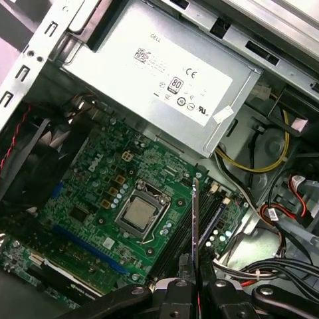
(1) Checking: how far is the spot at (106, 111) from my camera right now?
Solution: About 349 mm.
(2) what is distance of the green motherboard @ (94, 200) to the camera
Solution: About 349 mm.
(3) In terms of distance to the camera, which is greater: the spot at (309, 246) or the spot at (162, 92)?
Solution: The spot at (309, 246).
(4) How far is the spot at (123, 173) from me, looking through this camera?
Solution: About 346 mm.
